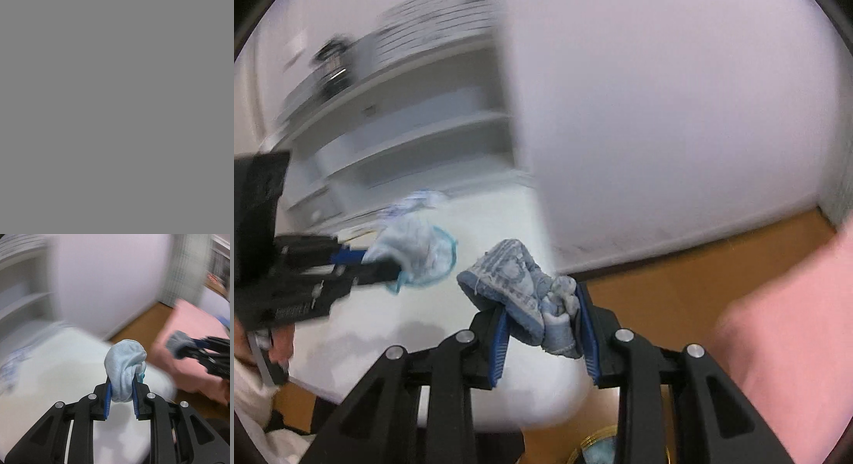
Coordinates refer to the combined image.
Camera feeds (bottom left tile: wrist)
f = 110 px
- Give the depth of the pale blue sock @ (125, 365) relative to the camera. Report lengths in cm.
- around 10.7cm
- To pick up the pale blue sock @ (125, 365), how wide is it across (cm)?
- around 4.3cm
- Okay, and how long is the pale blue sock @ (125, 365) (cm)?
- around 6.9cm
